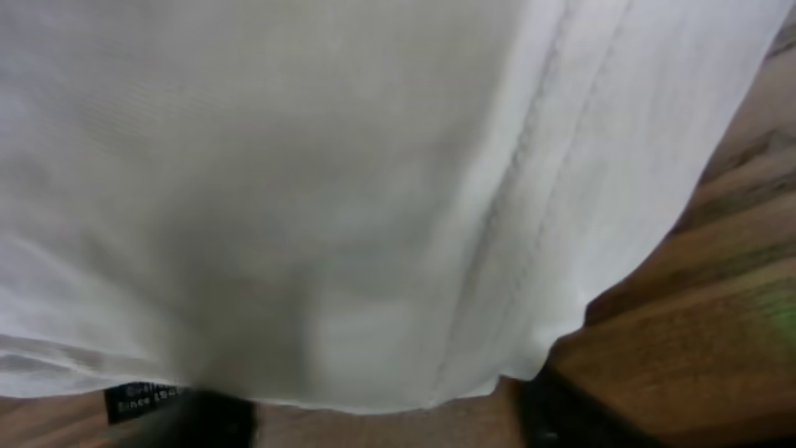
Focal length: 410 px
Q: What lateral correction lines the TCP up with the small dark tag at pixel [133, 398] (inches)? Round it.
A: Left by 3 in
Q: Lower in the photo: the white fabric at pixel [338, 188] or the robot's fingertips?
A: The robot's fingertips
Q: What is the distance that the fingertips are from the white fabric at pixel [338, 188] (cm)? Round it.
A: Roughly 5 cm
